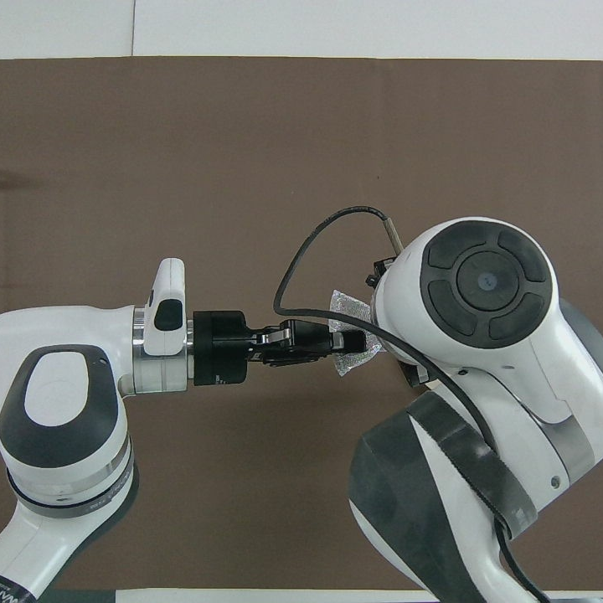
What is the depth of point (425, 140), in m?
0.886
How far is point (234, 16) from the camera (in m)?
0.915
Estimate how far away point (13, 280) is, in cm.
85.8
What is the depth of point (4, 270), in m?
0.862
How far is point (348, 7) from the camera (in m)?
0.913
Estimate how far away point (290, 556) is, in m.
0.815
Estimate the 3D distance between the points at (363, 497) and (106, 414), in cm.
24.9
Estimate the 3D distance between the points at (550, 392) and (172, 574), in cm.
71.3
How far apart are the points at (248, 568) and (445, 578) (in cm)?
59.8
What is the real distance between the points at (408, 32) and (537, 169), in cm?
30.0
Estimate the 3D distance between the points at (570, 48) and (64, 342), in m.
0.833
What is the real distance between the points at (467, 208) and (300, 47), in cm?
36.5
